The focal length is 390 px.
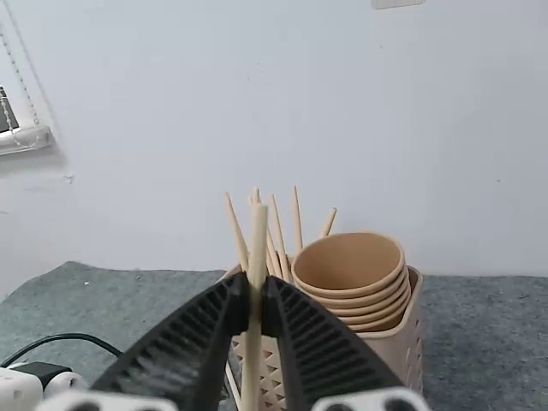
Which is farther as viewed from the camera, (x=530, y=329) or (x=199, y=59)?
(x=199, y=59)

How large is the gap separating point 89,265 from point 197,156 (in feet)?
1.181

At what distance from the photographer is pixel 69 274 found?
2.391ft

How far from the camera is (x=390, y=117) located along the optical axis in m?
0.460

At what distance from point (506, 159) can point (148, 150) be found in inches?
18.97

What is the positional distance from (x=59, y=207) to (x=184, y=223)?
0.268 meters

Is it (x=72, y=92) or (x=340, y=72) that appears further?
(x=72, y=92)

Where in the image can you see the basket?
(384, 342)

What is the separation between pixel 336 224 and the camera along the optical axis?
548 mm

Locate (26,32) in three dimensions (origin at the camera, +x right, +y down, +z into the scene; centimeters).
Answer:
(-36.2, -25.1, 57.7)

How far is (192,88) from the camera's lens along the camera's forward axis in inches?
20.96

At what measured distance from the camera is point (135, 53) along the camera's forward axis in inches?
21.10

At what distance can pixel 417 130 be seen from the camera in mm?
454

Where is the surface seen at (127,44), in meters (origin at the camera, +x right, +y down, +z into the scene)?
(-0.196, -0.215, 0.534)

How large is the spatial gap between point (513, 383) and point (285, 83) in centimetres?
38.7

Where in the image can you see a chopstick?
(255, 241)

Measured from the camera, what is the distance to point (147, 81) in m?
0.551

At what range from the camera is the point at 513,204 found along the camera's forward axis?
1.446ft

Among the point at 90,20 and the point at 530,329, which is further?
the point at 90,20
